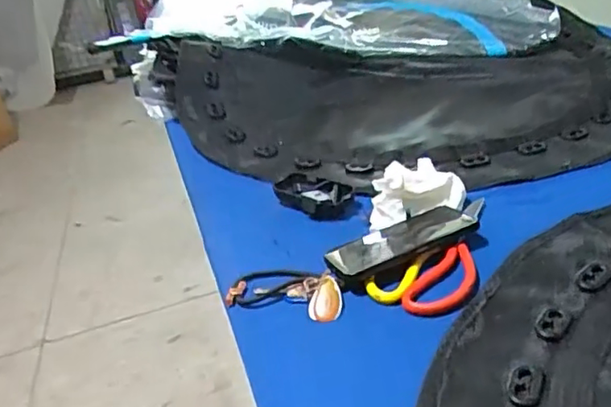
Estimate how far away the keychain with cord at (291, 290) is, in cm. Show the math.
Edge pixels: (226, 292), (343, 299)
Physical size: about 12.2 cm
Size in the image = sqrt((343 - 226)^2 + (299 - 292)^2) = 117 px
Focal length: about 590 px
Distance = focal length * physical size / size in the image = 590 * 12.2 / 117 = 61.5 cm
